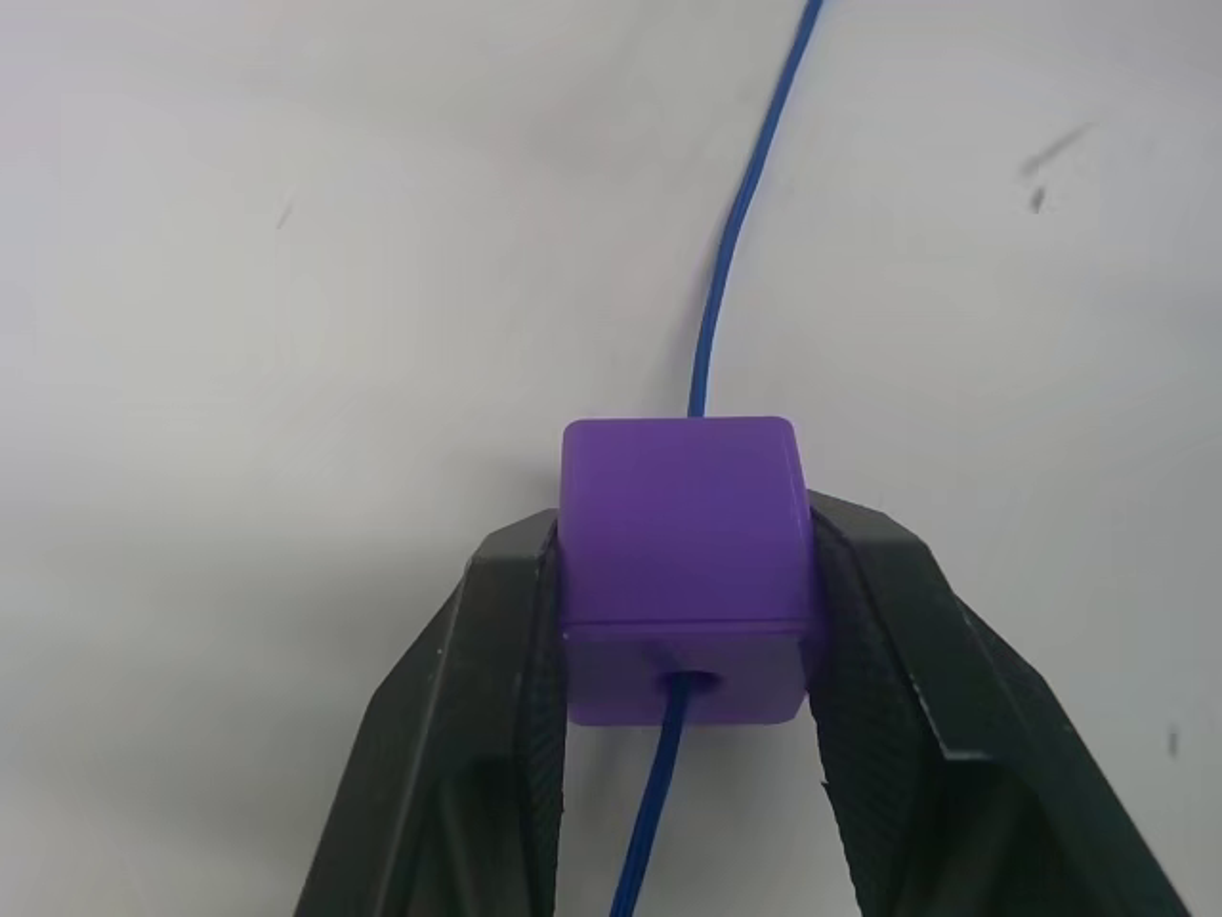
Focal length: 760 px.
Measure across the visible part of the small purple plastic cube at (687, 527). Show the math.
True span ≈ 3.7 cm
Edges: (686, 419), (690, 721)
Span in the image = √((690 - 686)² + (721 - 419)²) = 302 px
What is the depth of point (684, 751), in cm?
9.6
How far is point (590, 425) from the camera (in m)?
0.092
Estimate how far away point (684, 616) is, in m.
0.078
